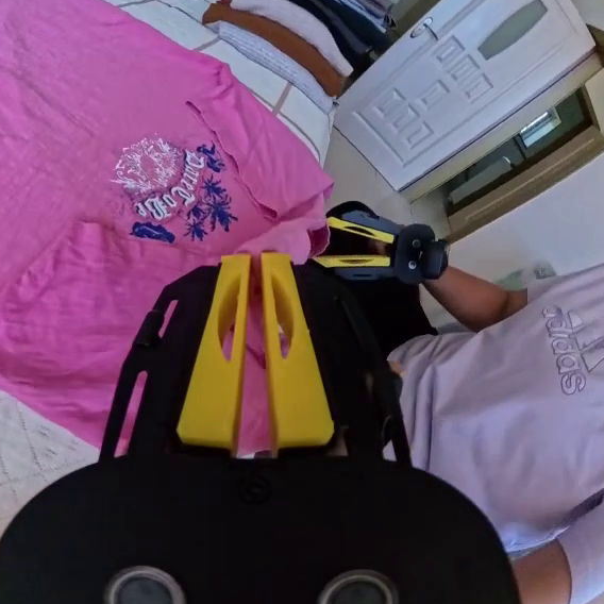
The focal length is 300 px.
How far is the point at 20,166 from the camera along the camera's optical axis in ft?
0.575

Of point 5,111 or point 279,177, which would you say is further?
point 279,177

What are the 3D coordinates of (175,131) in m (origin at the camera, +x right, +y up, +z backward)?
(-0.156, 0.218, -0.316)

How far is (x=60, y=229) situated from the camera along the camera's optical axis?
0.196 meters

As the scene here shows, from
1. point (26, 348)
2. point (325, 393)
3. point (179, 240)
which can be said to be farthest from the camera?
point (179, 240)

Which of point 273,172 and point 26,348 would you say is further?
point 273,172

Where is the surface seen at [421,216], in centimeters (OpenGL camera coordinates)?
(118.8, 78.8, -274.7)

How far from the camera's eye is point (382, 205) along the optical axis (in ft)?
7.412

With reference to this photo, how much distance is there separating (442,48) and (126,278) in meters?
2.357

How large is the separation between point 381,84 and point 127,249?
230.2 centimetres

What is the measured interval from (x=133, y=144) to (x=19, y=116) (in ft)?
0.461

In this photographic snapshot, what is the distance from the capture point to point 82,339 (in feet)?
0.619

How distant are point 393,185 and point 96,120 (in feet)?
8.594

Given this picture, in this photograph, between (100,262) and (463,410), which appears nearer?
(100,262)

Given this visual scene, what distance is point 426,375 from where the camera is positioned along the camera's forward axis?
0.440 metres

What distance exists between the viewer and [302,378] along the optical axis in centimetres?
7.9

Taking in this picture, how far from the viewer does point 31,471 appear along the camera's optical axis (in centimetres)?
13.7

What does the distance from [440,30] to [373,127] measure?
0.923 meters

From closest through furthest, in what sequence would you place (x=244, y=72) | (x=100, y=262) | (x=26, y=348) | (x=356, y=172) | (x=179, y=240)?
(x=26, y=348)
(x=100, y=262)
(x=179, y=240)
(x=244, y=72)
(x=356, y=172)

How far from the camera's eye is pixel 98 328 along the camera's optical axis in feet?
0.660

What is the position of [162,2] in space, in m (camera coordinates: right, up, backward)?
(-0.288, 0.688, -0.406)

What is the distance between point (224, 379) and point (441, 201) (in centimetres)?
388.9

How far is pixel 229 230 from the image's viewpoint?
0.329m
